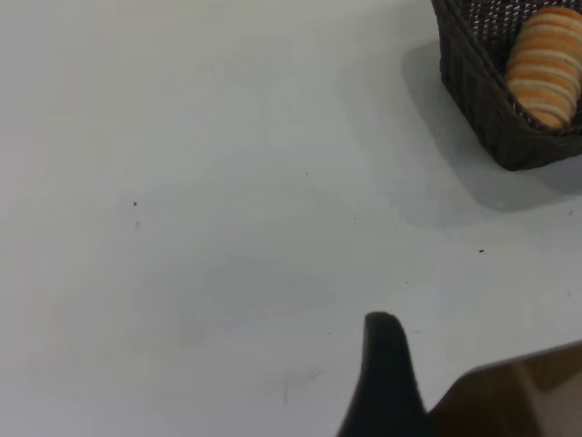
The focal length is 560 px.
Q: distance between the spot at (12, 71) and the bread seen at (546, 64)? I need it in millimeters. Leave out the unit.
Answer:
502
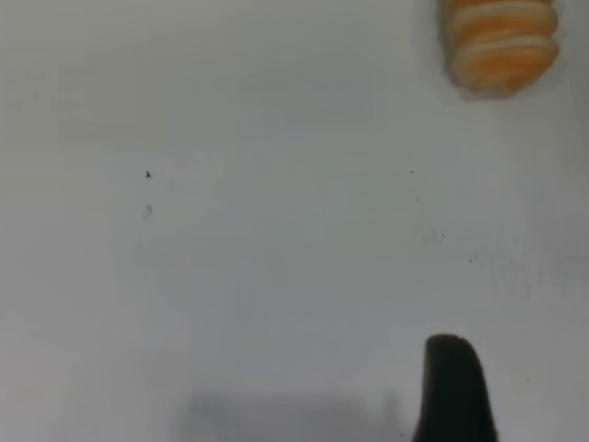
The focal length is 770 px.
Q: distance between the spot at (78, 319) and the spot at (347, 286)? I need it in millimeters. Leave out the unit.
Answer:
150
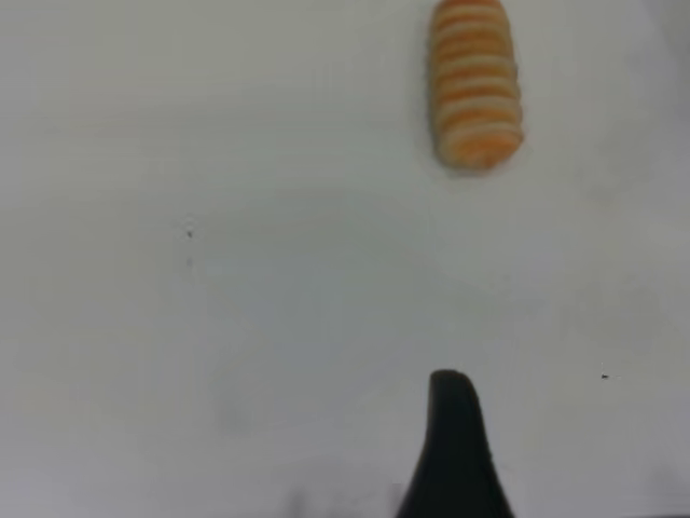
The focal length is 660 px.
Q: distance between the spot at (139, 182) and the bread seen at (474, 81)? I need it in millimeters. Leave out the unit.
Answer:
250
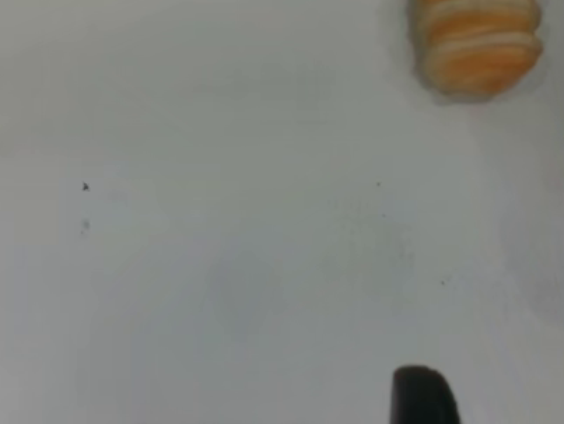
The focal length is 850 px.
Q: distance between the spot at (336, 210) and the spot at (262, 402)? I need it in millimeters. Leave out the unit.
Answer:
105
